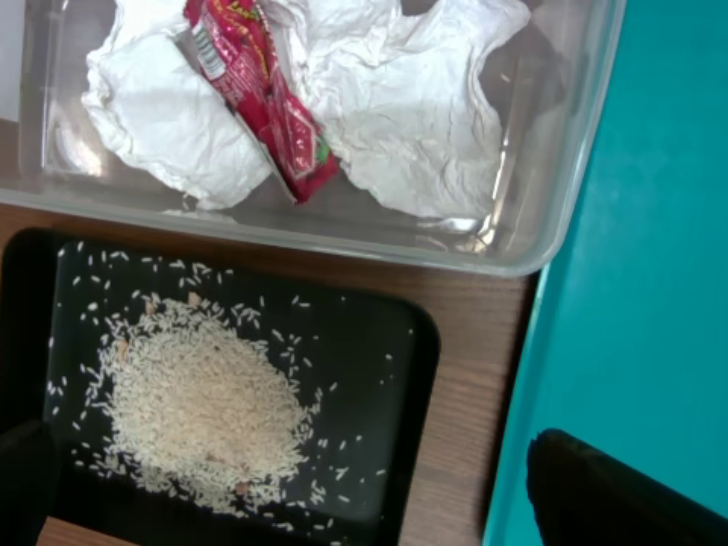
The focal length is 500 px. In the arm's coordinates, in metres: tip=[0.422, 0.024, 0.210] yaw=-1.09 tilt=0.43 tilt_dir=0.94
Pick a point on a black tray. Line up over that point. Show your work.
Black tray: pixel (366, 326)
Going straight down, the gripper lands at: (362, 303)
Error right in the picture: about 0.002 m
Error up in the picture: about -0.015 m
Picture right, in the arm's axes = (cos(yaw), sin(yaw)) = (cos(-1.09), sin(-1.09)) = (0.462, -0.887)
Picture up, in the arm's axes = (-sin(yaw), cos(yaw)) = (0.887, 0.462)
Move = error right * picture right + error up * picture up = 0.002 * (0.462, -0.887) + (-0.015) * (0.887, 0.462) = (-0.012, -0.009) m
Target = tip + move = (0.422, 0.024) + (-0.012, -0.009) = (0.410, 0.015) m
Distance to move = sqrt((-0.012)^2 + (-0.009)^2) = 0.015 m
Already lined up (within 0.02 m)? 0.015 < 0.02, so yes
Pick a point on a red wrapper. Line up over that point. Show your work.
Red wrapper: pixel (231, 32)
Going straight down, the gripper lands at: (362, 303)
Error right in the picture: about -0.071 m
Error up in the picture: about 0.151 m
Picture right, in the arm's axes = (cos(yaw), sin(yaw)) = (cos(-1.09), sin(-1.09)) = (0.462, -0.887)
Picture up, in the arm's axes = (-sin(yaw), cos(yaw)) = (0.887, 0.462)
Move = error right * picture right + error up * picture up = -0.071 * (0.462, -0.887) + 0.151 * (0.887, 0.462) = (0.101, 0.133) m
Target = tip + move = (0.422, 0.024) + (0.101, 0.133) = (0.523, 0.157) m
Distance to move = sqrt(0.101^2 + 0.133^2) = 0.167 m
Already lined up (within 0.02 m)? 0.167 >= 0.02, so no
